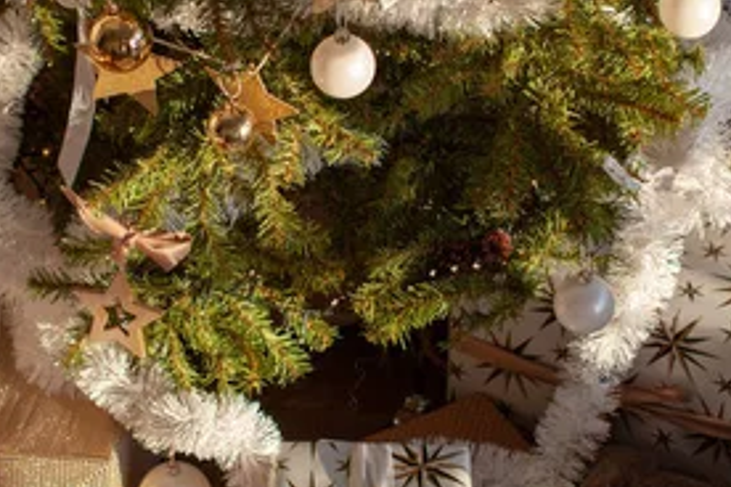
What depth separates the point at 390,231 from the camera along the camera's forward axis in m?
1.77

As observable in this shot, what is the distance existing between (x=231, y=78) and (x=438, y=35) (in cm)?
18

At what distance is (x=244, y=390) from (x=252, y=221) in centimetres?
17

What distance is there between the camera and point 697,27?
4.98 ft

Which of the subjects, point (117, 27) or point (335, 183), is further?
point (335, 183)

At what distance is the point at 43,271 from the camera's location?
1.80 m

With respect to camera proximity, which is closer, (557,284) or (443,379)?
(557,284)

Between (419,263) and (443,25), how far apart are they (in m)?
0.29

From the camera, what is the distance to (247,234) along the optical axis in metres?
1.78

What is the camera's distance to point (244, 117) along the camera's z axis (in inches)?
60.3

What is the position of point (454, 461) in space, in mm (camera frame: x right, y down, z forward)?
(80, 198, 1741)

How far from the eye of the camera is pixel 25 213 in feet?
5.88

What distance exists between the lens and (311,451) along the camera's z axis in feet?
5.76

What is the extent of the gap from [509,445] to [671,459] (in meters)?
0.16

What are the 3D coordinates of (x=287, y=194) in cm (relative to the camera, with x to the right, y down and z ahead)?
(-7, -5, 180)

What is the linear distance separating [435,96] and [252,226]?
0.27 m

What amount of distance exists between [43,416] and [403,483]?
362mm

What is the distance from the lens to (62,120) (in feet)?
5.94

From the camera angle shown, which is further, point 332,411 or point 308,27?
point 332,411

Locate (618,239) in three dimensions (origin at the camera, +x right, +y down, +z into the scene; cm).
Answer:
(23, 0, 173)

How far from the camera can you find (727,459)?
1.89 m
